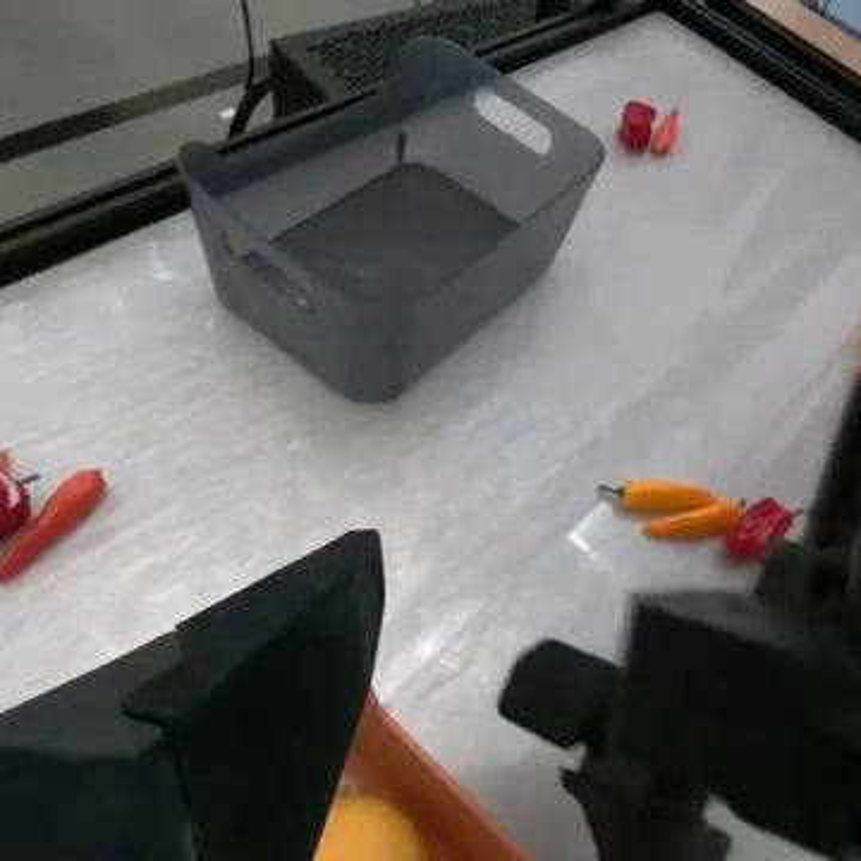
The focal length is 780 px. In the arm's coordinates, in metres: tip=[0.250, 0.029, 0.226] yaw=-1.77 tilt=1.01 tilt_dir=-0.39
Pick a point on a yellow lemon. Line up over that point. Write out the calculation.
Yellow lemon: at (374, 823)
Spot straight below the gripper: (412, 813)
Error right in the picture ≈ -0.012 m
Error up in the picture ≈ -0.005 m
Picture right, in the arm's axes = (cos(yaw), sin(yaw)) = (cos(-1.77), sin(-1.77)) = (-0.198, -0.980)
Picture up, in the arm's axes = (-sin(yaw), cos(yaw)) = (0.980, -0.198)
Move = error right × picture right + error up × picture up = -0.012 × (-0.198, -0.980) + (-0.005) × (0.980, -0.198) = (-0.003, 0.013) m
New position = tip + move = (0.250, 0.029) + (-0.003, 0.013) = (0.247, 0.042) m
Distance to move = √((-0.003)² + 0.013²) = 0.013 m
Lined up to begin with (within 0.02 m)? 0.013 < 0.02, so yes
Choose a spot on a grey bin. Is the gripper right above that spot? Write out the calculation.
Grey bin: at (383, 218)
Spot straight below the gripper: (412, 813)
Error right in the picture ≈ -0.044 m
Error up in the picture ≈ 0.334 m
Picture right, in the arm's axes = (cos(yaw), sin(yaw)) = (cos(-1.77), sin(-1.77)) = (-0.198, -0.980)
Picture up, in the arm's axes = (-sin(yaw), cos(yaw)) = (0.980, -0.198)
Move = error right × picture right + error up × picture up = -0.044 × (-0.198, -0.980) + 0.334 × (0.980, -0.198) = (0.336, -0.023) m
New position = tip + move = (0.250, 0.029) + (0.336, -0.023) = (0.586, 0.006) m
Distance to move = √(0.336² + (-0.023)²) = 0.337 m
Lined up (within 0.02 m)? 0.337 ≥ 0.02, so no
